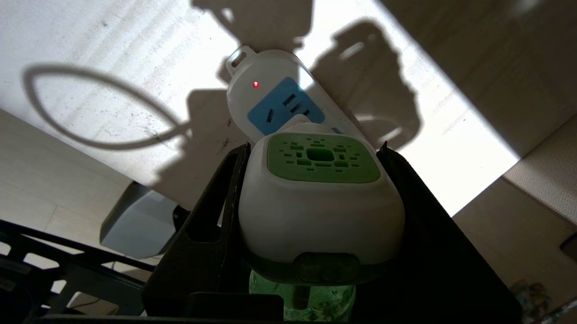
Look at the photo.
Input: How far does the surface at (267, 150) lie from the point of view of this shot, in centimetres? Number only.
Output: 9.4
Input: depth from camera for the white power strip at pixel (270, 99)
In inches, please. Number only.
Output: 6.6
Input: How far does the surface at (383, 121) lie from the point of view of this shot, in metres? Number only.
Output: 0.213
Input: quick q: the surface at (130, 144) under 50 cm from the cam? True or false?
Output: True.
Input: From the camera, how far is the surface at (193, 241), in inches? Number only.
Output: 3.0
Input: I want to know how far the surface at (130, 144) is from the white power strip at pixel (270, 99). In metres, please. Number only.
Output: 0.110
